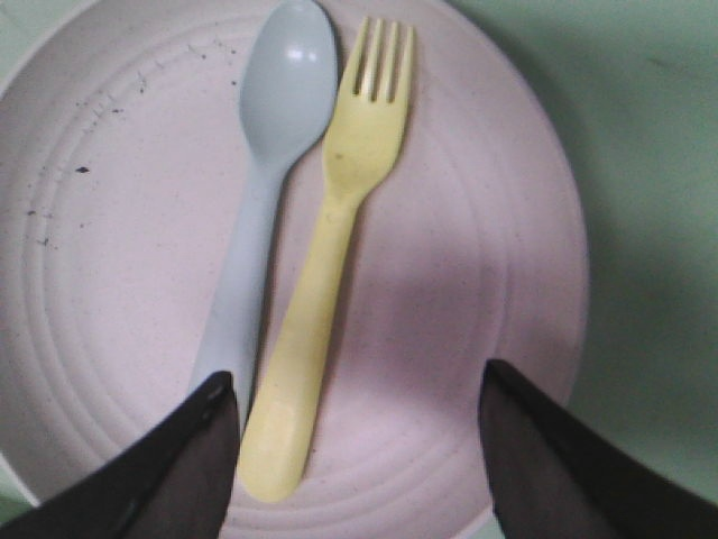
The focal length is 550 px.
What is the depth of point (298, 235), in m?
0.183
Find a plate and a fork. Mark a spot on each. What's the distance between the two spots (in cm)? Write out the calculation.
Plate: at (123, 154), depth ≈ 19.3 cm
Fork: at (365, 134), depth ≈ 17.6 cm
Difference across the image ≈ 8.3 cm
Depth difference = 19.3 - 17.6 = 1.7 cm
Distance = sqrt(difference across the image^2 + depth difference^2) = sqrt(8.3^2 + 1.7^2) = 8.5 cm
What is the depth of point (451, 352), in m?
0.178
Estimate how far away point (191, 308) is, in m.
0.187
